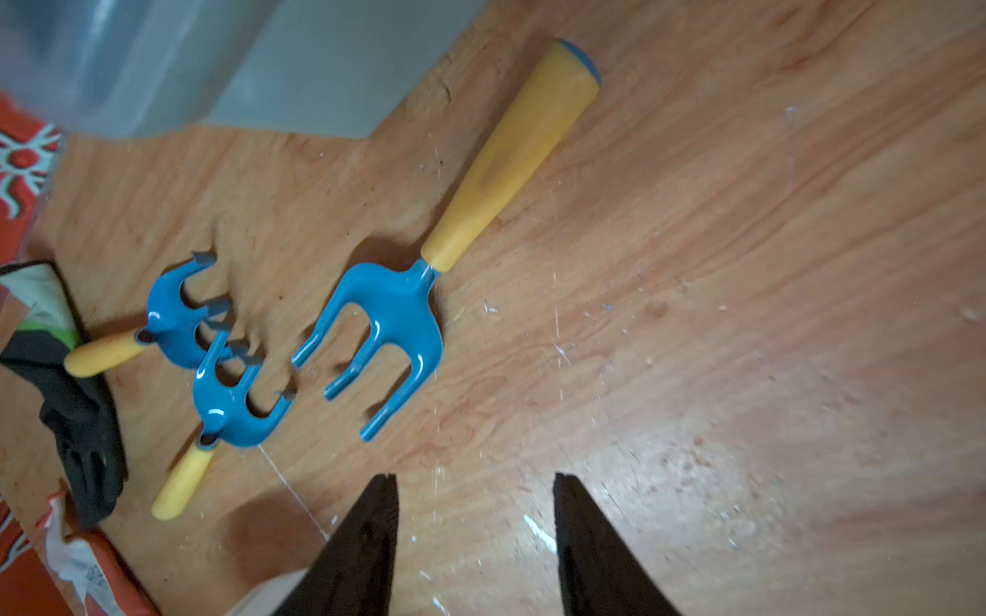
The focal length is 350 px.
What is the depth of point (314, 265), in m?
0.219
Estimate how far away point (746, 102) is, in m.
0.132
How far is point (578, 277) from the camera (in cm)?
16.5
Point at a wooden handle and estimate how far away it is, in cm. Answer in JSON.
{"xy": [560, 91], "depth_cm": 13.4}
